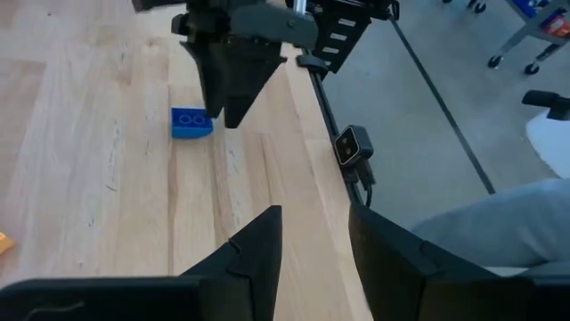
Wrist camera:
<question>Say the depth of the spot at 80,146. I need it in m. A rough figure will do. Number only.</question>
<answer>0.31</answer>
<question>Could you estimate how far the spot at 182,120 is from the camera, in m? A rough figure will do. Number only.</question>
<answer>0.36</answer>
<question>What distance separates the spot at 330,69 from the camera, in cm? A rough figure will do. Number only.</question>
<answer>82</answer>
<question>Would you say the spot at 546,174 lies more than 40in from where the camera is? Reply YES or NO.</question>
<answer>YES</answer>
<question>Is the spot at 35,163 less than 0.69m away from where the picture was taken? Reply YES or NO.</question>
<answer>YES</answer>
